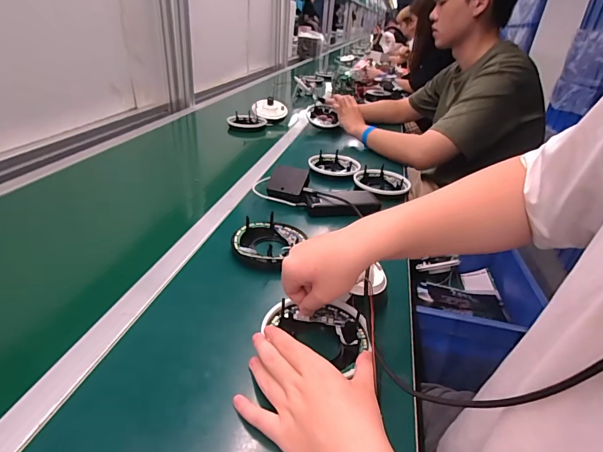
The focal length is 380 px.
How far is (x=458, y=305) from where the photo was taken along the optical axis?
37.07 inches

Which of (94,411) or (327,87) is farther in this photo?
(327,87)

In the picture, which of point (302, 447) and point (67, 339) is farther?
point (67, 339)

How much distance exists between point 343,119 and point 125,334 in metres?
0.931

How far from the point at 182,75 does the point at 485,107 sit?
1.150 metres

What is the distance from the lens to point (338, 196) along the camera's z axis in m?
0.789

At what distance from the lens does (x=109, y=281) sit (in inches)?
60.58

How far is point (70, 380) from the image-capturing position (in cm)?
39.1

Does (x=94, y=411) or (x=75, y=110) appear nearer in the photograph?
(x=94, y=411)

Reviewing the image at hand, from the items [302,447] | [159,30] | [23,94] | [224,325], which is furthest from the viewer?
[159,30]

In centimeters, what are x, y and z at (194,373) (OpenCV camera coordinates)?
(-11.8, 16.3, 41.7)

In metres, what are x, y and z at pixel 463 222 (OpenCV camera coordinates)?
(0.177, -0.004, 0.410)

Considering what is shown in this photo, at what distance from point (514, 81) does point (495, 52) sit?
11.8 centimetres

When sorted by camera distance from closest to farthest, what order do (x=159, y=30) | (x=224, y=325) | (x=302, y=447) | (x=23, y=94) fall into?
(x=302, y=447), (x=224, y=325), (x=23, y=94), (x=159, y=30)

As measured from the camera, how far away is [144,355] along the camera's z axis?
427mm

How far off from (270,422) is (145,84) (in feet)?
4.425

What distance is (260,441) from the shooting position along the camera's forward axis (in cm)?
35.0

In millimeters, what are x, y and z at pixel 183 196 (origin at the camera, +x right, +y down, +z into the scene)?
(-548, -137, 1738)

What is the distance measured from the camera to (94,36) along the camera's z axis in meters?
1.144

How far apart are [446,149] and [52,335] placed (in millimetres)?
1517

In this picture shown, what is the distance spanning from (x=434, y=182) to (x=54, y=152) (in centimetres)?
112.1

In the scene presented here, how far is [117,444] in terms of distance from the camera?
0.347 metres

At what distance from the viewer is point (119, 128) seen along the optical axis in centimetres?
121.4
